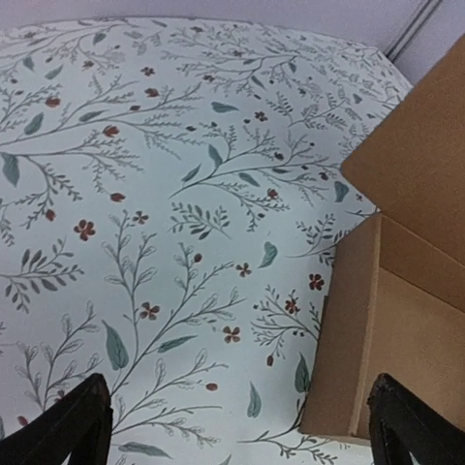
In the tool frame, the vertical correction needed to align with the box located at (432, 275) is 87mm down.
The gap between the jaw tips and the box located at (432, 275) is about 294mm.
